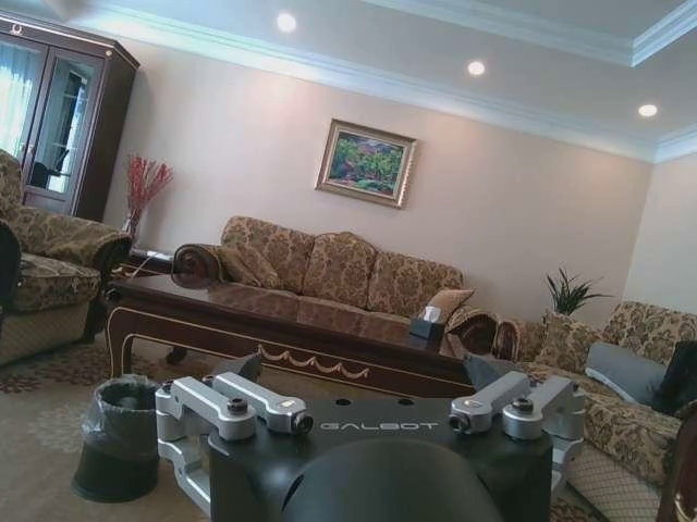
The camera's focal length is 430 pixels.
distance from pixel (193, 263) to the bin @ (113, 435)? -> Somewhere around 1870 mm.
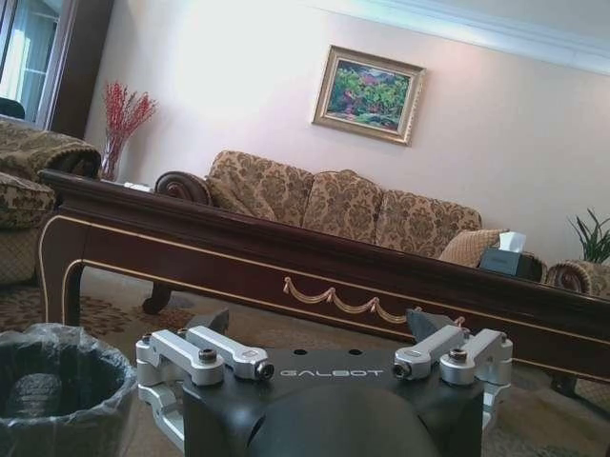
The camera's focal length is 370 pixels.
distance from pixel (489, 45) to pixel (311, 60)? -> Somewhere around 1472 mm.
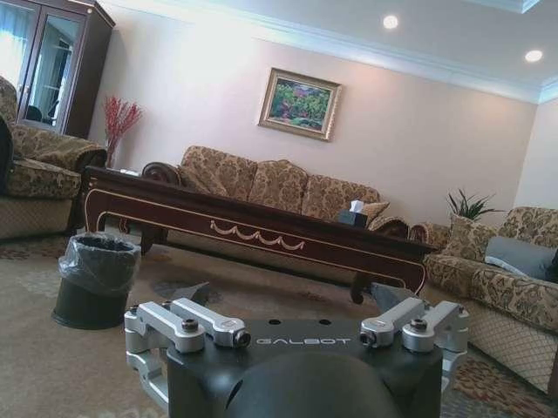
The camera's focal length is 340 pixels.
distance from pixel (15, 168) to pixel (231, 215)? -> Somewhere around 1097 mm.
